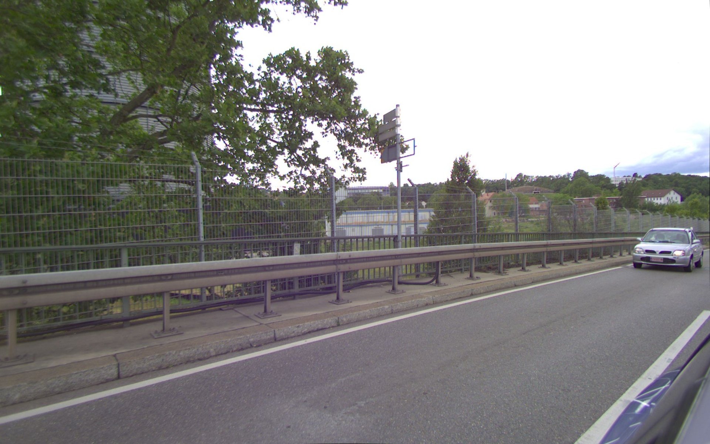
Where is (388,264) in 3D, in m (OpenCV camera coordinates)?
(0.69, 0.80, 6.58)

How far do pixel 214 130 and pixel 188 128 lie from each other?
484mm

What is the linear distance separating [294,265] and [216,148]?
4.43 meters

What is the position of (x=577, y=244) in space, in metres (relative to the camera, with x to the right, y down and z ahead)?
(7.68, 0.88, 12.39)

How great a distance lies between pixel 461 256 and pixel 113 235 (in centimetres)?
649

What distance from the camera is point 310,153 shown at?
8995 mm

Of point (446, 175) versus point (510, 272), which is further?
point (446, 175)

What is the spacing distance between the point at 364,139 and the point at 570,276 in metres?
6.73

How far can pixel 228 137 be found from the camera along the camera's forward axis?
7705 millimetres

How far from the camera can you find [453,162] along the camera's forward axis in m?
13.9

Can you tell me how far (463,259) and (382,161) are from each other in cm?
327

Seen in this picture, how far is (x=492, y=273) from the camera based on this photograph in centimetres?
918

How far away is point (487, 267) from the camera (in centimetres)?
991

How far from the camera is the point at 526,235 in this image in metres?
12.0

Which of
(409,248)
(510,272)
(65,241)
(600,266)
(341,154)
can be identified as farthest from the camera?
(600,266)

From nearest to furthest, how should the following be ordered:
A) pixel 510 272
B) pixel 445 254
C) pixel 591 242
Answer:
pixel 445 254 < pixel 510 272 < pixel 591 242

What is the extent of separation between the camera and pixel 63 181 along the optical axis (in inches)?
195

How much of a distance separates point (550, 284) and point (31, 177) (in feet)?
33.7

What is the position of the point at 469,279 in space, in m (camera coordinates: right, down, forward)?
(2.68, 1.33, 8.25)

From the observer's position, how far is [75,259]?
489 centimetres

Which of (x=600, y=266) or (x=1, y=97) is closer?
(x=1, y=97)

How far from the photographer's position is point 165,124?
324 inches
